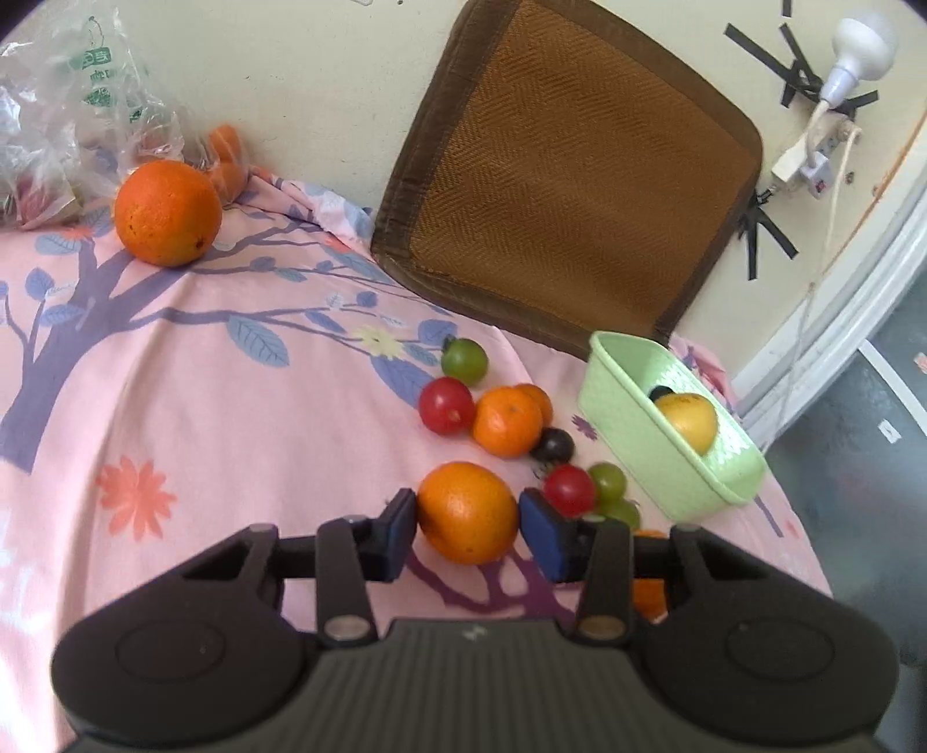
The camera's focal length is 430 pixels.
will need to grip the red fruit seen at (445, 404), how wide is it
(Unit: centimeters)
2.8 cm
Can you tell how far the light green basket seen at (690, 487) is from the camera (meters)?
0.257 m
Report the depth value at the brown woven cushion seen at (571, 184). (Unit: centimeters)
37.6 cm
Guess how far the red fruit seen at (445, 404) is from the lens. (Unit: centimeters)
21.2 cm
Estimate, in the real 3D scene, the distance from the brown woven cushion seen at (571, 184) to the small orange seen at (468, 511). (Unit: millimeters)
357 mm
